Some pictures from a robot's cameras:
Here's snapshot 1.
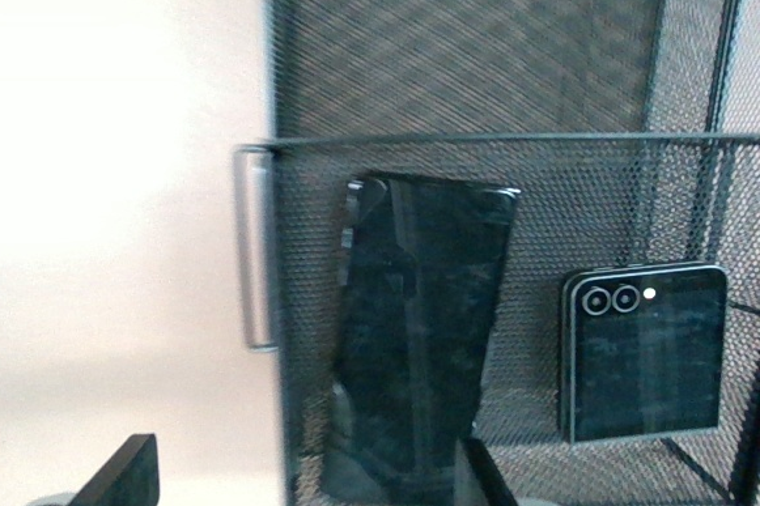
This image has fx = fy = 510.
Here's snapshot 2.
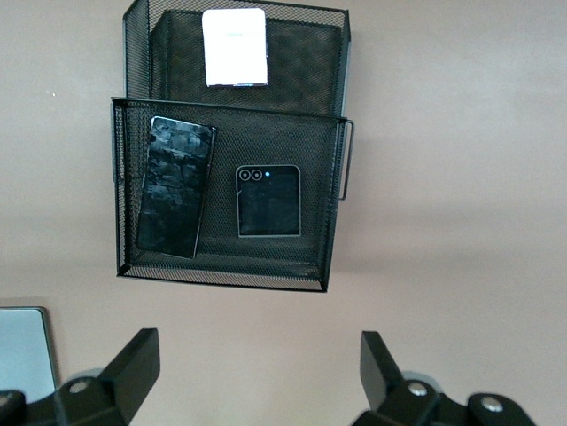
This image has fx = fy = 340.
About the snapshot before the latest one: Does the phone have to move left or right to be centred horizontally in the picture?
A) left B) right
A
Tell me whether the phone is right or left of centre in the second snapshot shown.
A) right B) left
B
